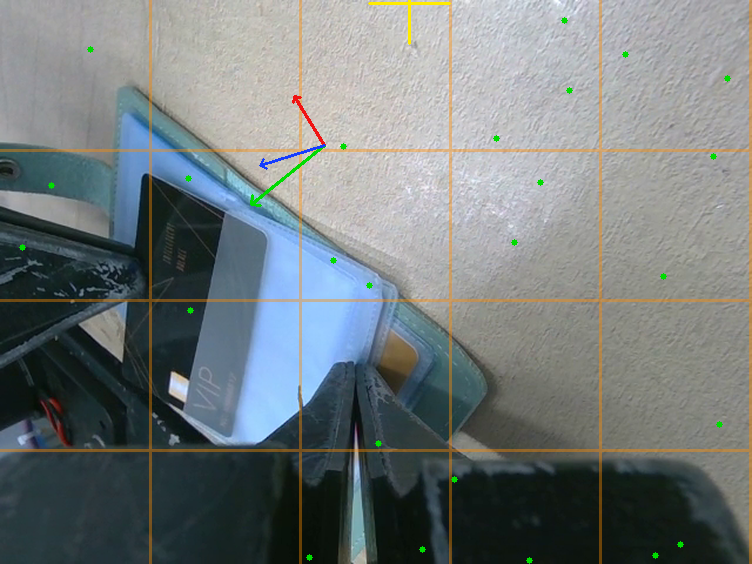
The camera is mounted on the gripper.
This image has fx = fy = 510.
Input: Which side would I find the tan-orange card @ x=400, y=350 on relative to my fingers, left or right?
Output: right
